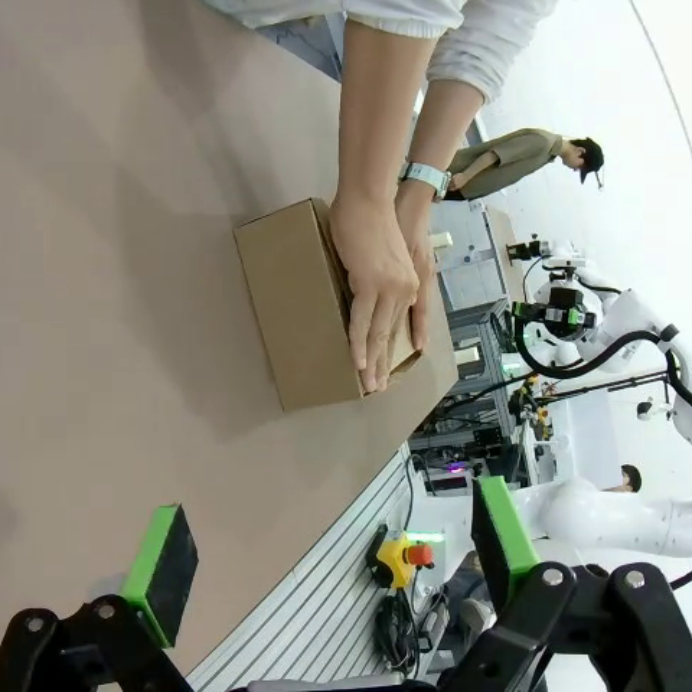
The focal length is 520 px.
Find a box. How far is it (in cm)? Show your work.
Pixel: (293, 267)
Edges: (278, 212), (331, 403)
Apparent size = sqrt((331 - 278)^2 + (403 - 212)^2) = 198 px
Actual size ≈ 17.6 cm
Depth = focal length * actual size / apparent size = 520 * 17.6 / 198 = 46.2 cm
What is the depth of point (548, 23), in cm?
345.9
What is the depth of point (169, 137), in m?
0.407
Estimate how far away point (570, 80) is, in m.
3.514
